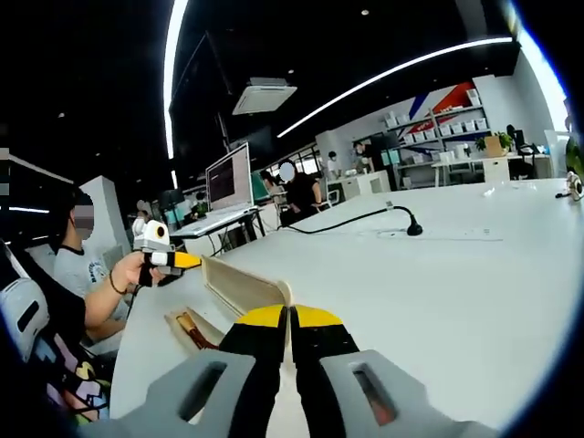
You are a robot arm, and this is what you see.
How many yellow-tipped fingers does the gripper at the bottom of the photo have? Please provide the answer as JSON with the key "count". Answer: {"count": 2}
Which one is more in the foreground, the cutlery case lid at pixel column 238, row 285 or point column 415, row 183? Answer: The cutlery case lid at pixel column 238, row 285
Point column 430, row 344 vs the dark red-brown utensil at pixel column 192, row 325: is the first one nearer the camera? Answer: Yes
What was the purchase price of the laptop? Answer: The photo cannot show this.
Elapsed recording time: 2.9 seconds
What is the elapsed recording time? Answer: The elapsed recording time is 2.9 seconds.
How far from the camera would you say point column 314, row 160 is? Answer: Around 556 centimetres
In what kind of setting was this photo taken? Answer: The photo was taken in an indoor workspace resembling an office or laboratory.
